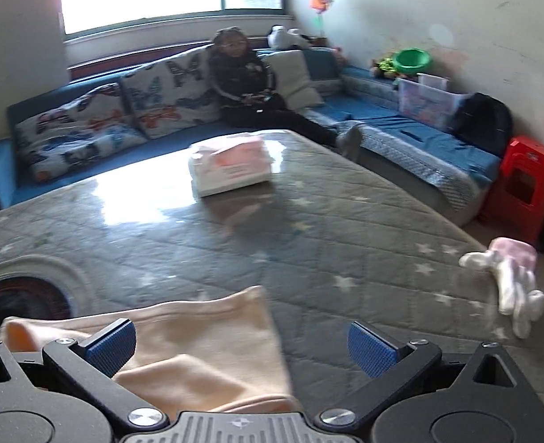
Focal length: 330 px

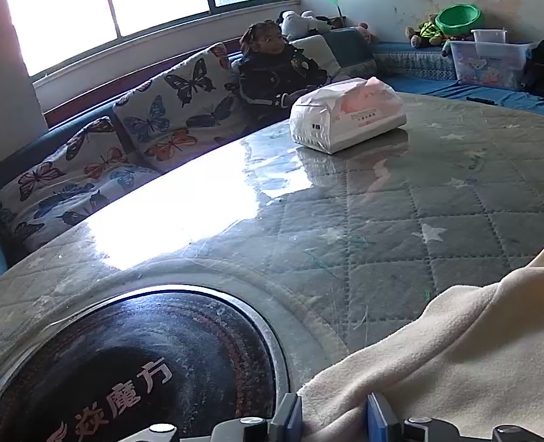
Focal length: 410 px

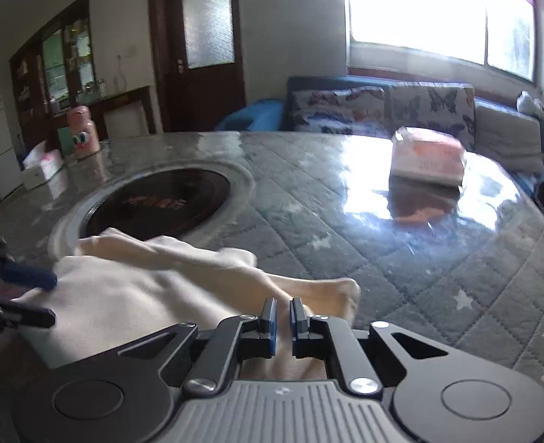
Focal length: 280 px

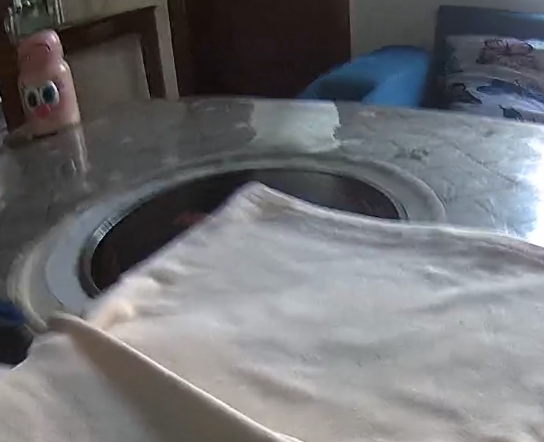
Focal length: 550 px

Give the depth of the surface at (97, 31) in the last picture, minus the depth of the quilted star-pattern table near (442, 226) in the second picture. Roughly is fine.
198 cm

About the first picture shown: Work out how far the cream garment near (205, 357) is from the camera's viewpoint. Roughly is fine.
about 25 cm

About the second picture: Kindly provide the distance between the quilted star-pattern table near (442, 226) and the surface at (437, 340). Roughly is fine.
about 15 cm

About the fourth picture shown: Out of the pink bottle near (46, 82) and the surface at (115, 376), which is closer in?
the surface at (115, 376)

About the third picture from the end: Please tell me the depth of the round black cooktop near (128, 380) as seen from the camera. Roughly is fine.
about 23 cm

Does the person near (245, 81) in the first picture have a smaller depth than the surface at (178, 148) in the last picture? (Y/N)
N

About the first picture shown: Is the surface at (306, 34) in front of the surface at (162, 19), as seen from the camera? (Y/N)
N

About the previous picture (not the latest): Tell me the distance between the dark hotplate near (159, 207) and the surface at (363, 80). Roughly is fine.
about 177 cm

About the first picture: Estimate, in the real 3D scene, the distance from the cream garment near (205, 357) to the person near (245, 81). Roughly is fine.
about 177 cm

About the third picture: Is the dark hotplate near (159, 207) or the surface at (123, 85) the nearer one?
the dark hotplate near (159, 207)

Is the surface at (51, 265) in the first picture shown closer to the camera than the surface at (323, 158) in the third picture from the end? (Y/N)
Y

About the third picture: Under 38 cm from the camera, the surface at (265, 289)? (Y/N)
Y

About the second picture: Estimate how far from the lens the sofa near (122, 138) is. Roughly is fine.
about 172 cm

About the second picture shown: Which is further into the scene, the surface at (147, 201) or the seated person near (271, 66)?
the seated person near (271, 66)

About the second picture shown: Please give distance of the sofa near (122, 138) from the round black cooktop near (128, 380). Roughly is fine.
about 167 cm

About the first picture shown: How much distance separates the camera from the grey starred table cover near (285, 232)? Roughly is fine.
about 40 cm

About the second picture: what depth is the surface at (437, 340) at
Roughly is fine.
about 15 cm

